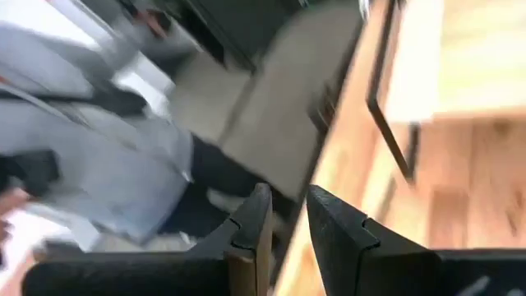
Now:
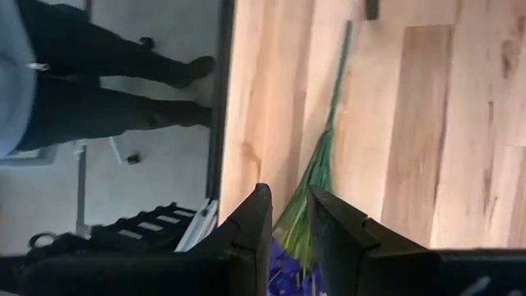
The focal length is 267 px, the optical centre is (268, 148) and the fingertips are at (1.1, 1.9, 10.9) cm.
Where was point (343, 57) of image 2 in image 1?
[387, 201]
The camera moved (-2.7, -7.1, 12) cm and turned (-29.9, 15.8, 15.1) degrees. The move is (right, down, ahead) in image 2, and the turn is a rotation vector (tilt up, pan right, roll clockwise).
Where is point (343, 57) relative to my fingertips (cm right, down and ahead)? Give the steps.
Match in image 1: (387, 201)
Lens distortion: small
Without the rotation = (387, 201) rotated by (29.9, -15.8, -15.1) degrees = (301, 37)
Disparity in x = 301 - 343 = -42 px
Pixels from centre = 301 - 268 = 33 px
Depth = (focal length * move right - pixels from centre * move ahead) / disparity = (267 * (-2.7) - 33 * 12) / (-42) = (-720.9 - 396) / (-42) = -1116.9 / (-42) = 26.6 cm
Right of the camera = (x - centre x) * depth / focal length = (343 - 268) * 26.6 / 267 = 7.5 cm
Down from the camera = (y - centre y) * depth / focal length = (57 - 148) * 26.6 / 267 = -9.1 cm
Offset = (right, down, depth) - fingertips = (7.5, -9.1, 26.6) - (1.1, 1.9, 10.9) = (6.4, -11.0, 15.7) cm
Would the fingertips close on that exact spot? no
